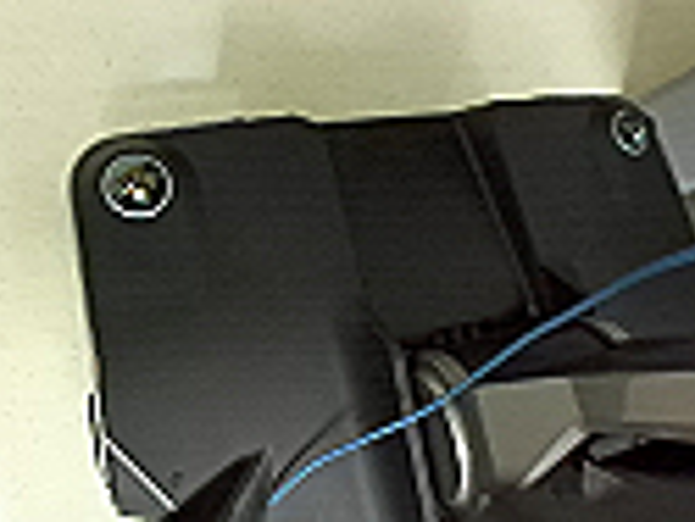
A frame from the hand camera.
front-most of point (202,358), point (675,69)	Point (202,358).
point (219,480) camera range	11.5 cm.
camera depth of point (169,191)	41.8 cm.
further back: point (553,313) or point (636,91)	Point (636,91).
